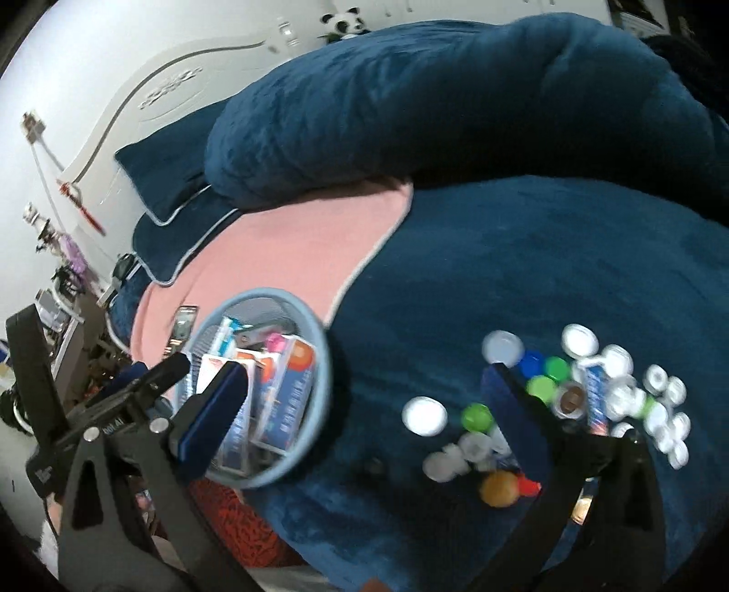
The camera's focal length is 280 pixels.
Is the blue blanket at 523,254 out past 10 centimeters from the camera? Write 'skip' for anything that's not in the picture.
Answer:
Yes
